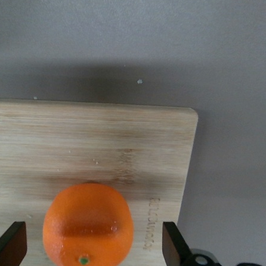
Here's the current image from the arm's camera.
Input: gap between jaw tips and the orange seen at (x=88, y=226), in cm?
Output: 0.6 cm
